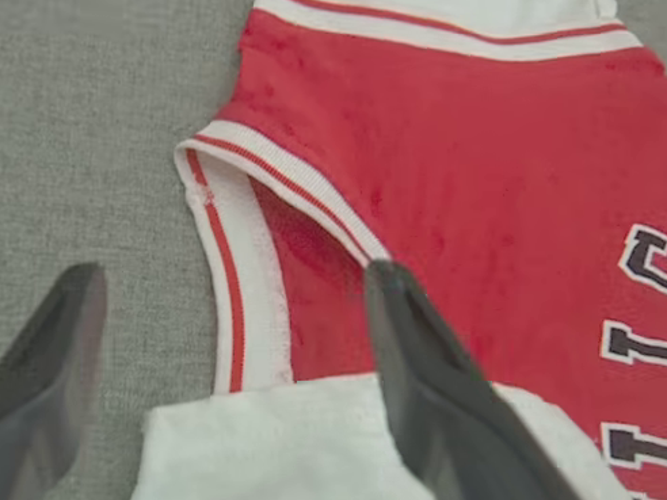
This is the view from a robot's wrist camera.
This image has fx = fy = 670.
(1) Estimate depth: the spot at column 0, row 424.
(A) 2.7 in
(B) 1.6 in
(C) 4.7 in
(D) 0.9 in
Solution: A
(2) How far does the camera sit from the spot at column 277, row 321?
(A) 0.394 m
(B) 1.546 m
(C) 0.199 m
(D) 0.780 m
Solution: C
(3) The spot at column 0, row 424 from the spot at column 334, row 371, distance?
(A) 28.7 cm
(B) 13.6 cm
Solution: B
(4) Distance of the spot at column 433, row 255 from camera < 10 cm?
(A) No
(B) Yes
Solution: A
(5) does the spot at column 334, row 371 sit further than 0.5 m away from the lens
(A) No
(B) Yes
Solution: A
